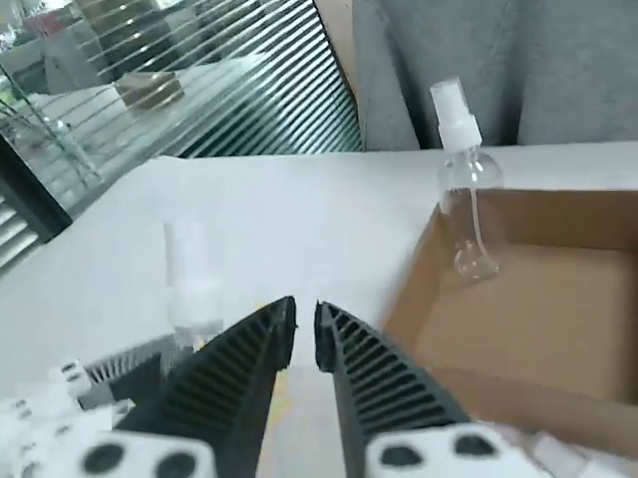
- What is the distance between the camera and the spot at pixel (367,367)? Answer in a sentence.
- I'd estimate 0.100 m.
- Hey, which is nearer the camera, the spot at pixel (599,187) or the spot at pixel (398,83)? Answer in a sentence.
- That would be the spot at pixel (599,187).
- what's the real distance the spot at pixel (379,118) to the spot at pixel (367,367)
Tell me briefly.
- 0.563 m
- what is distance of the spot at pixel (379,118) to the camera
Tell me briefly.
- 0.623 m from the camera.
